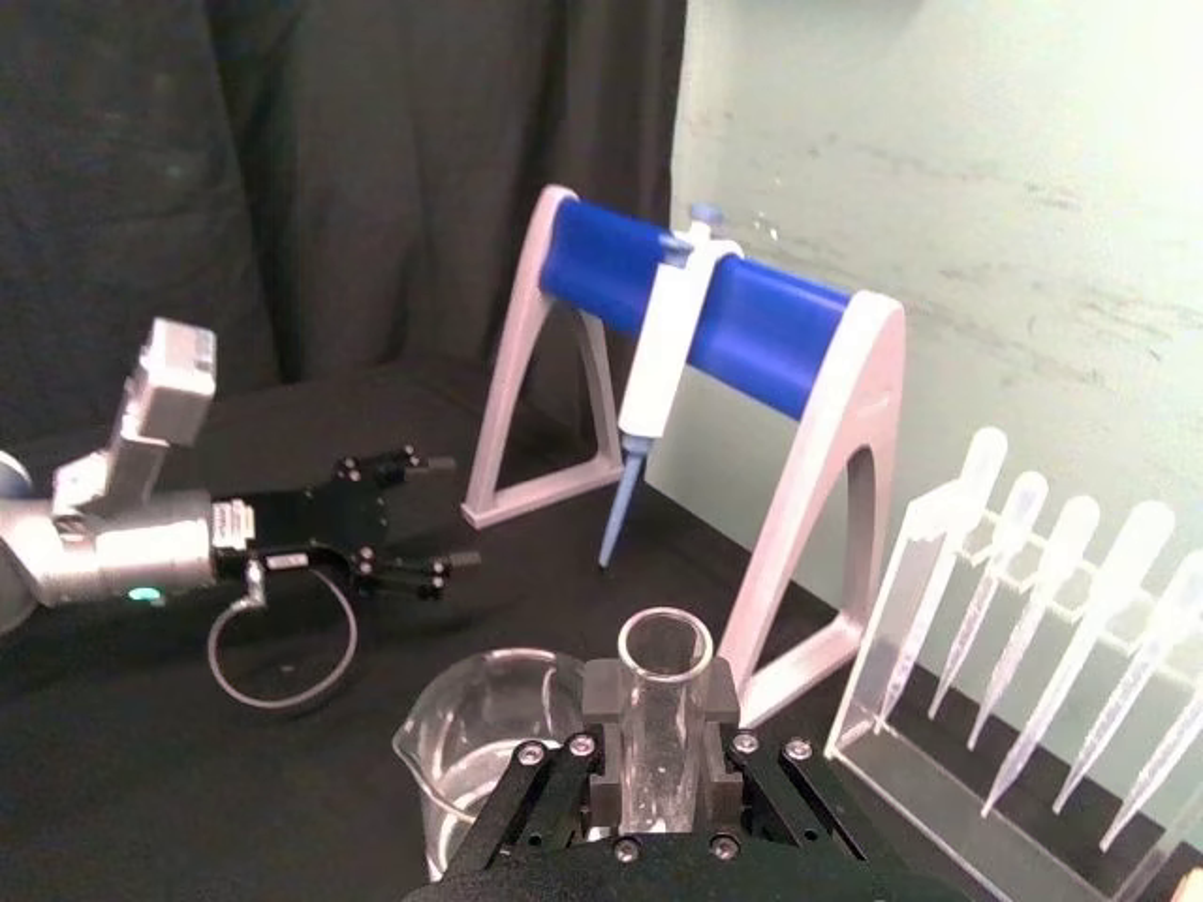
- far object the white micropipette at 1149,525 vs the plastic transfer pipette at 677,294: plastic transfer pipette
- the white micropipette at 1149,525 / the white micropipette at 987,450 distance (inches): 2.7
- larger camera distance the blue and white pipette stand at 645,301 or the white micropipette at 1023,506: blue and white pipette stand
